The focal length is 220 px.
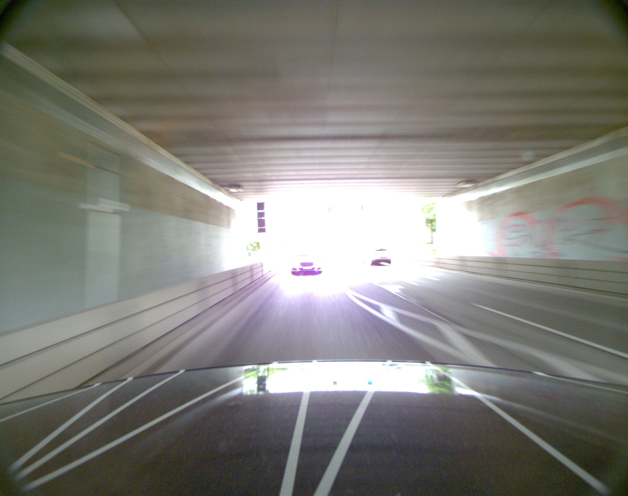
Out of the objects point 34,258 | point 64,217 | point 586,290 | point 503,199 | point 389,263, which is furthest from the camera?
point 389,263

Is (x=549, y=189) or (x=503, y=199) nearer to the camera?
(x=549, y=189)

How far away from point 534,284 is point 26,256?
41.4ft

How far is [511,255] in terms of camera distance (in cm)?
1069

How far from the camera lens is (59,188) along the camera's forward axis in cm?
424

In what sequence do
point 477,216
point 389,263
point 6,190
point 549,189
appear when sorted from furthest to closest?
point 389,263 → point 477,216 → point 549,189 → point 6,190

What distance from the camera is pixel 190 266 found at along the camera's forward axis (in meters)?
8.72

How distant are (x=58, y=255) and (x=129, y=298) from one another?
1983 millimetres

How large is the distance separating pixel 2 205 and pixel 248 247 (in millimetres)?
26559

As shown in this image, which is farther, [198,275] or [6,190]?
[198,275]

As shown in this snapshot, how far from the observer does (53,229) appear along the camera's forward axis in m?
4.11

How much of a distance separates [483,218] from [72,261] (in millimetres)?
16457

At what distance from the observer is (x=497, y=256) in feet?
37.7

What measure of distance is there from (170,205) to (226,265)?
5451mm

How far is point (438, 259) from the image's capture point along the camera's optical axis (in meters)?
12.6

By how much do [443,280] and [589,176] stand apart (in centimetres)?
587

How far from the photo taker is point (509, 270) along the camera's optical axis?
815 cm

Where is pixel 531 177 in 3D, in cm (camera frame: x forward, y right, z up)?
(961, 942, 316)

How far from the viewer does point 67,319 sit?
429 centimetres

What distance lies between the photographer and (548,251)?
898 cm

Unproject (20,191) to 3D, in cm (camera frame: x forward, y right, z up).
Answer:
(366, -490, 98)

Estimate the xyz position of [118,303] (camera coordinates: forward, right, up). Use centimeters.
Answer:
(542, -483, -129)

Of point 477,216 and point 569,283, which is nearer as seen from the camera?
point 569,283
